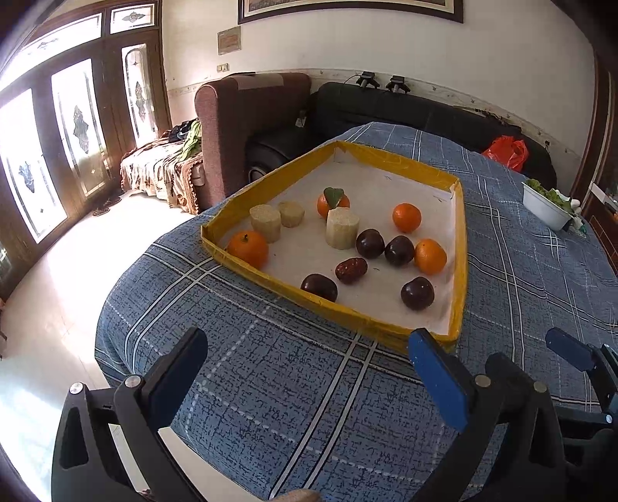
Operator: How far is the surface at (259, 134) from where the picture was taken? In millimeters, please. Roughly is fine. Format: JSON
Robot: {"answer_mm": 1285}
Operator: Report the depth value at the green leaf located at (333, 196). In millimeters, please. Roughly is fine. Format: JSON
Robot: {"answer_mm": 243}
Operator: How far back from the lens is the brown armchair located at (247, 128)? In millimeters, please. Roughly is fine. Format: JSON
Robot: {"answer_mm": 1213}
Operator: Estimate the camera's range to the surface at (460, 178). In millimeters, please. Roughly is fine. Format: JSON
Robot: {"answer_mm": 400}
